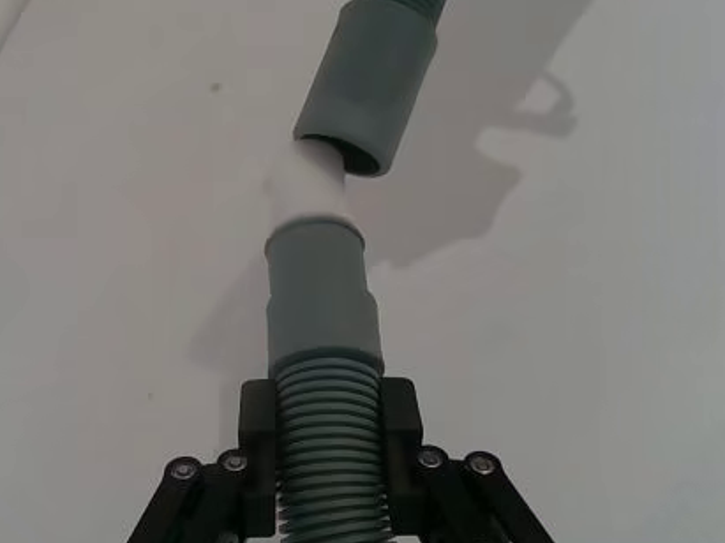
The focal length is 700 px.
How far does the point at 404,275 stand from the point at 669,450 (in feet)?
0.366

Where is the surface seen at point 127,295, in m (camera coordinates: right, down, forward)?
(-0.104, 0.010, 0.301)

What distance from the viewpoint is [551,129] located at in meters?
0.299

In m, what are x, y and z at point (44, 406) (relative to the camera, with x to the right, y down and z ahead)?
(-0.134, 0.057, 0.280)

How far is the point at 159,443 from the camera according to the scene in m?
0.260

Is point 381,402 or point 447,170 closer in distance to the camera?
point 381,402

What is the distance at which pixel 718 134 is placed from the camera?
0.281 meters

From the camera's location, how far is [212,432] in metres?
0.257

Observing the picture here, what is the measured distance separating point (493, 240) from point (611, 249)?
0.140 ft

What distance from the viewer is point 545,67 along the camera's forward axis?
0.318m

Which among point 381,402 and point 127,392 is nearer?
point 381,402

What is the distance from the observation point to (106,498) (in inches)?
9.92

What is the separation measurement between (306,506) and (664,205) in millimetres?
194

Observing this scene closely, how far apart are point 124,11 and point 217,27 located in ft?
0.233

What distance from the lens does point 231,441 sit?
254 millimetres

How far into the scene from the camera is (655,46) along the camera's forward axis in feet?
1.020

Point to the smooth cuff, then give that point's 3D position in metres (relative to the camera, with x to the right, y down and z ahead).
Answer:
(321,291), at (-0.009, 0.005, 0.160)
